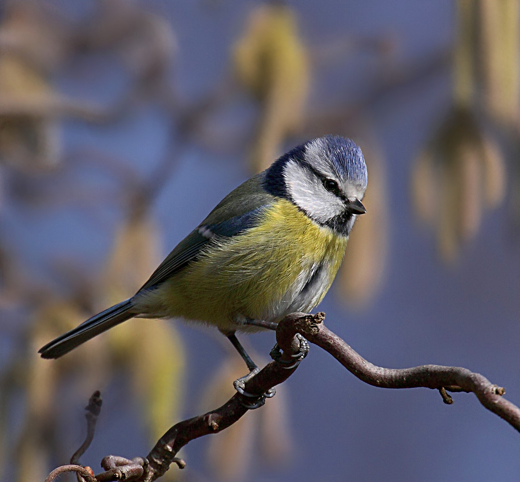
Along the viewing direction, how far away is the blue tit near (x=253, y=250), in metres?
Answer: 0.284 metres or so.
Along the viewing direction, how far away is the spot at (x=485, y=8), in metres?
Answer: 0.260 metres or so.
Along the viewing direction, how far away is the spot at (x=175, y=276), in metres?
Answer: 0.305 metres or so.
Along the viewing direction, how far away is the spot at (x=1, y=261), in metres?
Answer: 0.334 metres or so.
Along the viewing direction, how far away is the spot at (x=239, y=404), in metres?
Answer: 0.229 metres or so.
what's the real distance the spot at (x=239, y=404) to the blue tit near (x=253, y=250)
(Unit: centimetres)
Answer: 6.5 centimetres
